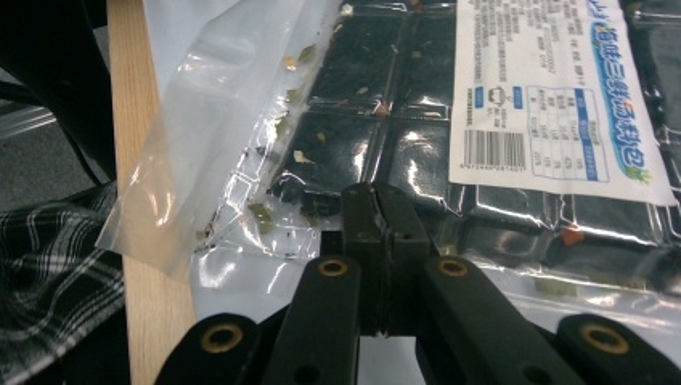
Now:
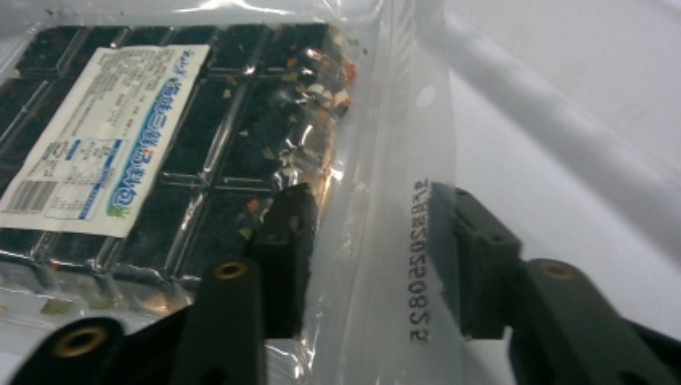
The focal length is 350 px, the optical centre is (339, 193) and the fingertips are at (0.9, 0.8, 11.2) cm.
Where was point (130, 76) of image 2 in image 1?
[534, 17]
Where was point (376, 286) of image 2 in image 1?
out of view
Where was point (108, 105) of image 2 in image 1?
[528, 48]
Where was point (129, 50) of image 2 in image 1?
out of view
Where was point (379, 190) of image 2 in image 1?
out of view
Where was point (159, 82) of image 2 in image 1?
[584, 26]
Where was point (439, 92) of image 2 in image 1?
out of view
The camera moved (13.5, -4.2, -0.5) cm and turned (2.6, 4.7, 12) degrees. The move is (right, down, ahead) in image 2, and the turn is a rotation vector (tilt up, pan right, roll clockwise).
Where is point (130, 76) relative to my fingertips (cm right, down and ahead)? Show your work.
Same point in image 1: (534, 17)
Lens distortion: small
With the camera's turn undone = (534, 17) rotated by (-2.6, -4.7, -12) degrees = (458, 11)
Parallax in x = 458 - 130 = 328 px
Pixels from centre = 458 - 339 = 119 px
Depth = (focal length × move right - pixels from centre × move ahead) / parallax = (350 × 13.5 - 119 × (-0.5)) / 328 = (4725 - (-59.5)) / 328 = 4784.5 / 328 = 14.6 cm
Right of the camera = (x - centre x) × depth / focal length = (130 - 339) × 14.6 / 350 = -8.7 cm
Down from the camera = (y - centre y) × depth / focal length = (76 - 193) × 14.6 / 350 = -4.9 cm
Offset = (right, down, depth) - fingertips = (-8.7, -4.9, 14.6) - (0.9, 0.8, 11.2) = (-9.6, -5.7, 3.4) cm
Between the fingers? no
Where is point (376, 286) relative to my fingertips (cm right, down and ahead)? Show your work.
Same point in image 1: out of view, so can't triangulate
Estimated depth ≈ 10.0 cm
Right of the camera = (x - centre x) × depth / focal length = (376 - 339) × 10.0 / 350 = 1.1 cm
Down from the camera = (y - centre y) × depth / focal length = (286 - 193) × 10.0 / 350 = 2.7 cm
Offset = (right, down, depth) - fingertips = (1.1, 2.7, 10.0) - (0.9, 0.8, 11.2) = (0.2, 1.9, -1.2) cm
Between the fingers? maybe
